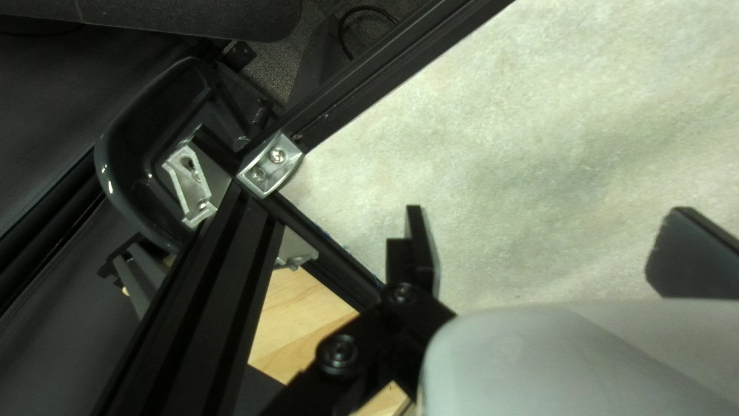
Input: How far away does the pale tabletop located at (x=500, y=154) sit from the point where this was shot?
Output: Approximately 9.1 inches
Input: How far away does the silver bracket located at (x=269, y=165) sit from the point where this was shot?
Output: Approximately 8.9 inches
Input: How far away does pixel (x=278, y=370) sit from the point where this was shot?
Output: Approximately 14.5 inches
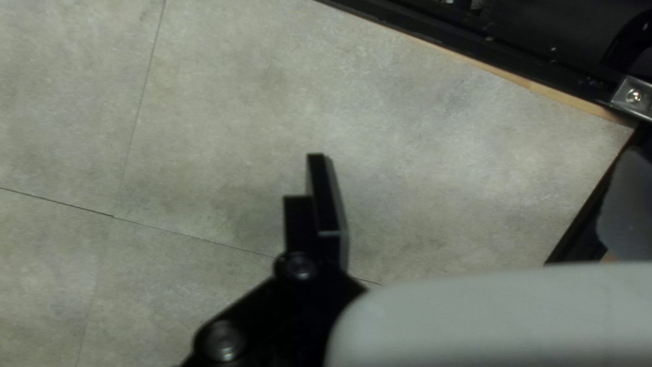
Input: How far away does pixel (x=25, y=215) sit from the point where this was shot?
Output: Approximately 12.0 inches
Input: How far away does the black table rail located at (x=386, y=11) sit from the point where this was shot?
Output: Approximately 10.9 inches
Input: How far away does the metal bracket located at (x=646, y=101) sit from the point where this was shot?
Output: Approximately 12.4 inches
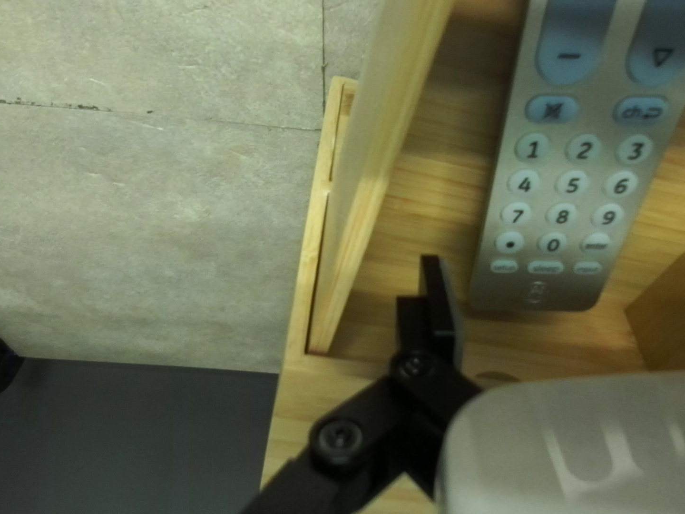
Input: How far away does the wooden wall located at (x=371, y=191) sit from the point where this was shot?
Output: Approximately 4.4 inches
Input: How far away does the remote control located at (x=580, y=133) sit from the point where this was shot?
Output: Approximately 5.5 inches
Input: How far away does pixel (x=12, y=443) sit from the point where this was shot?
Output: Approximately 20.0 inches
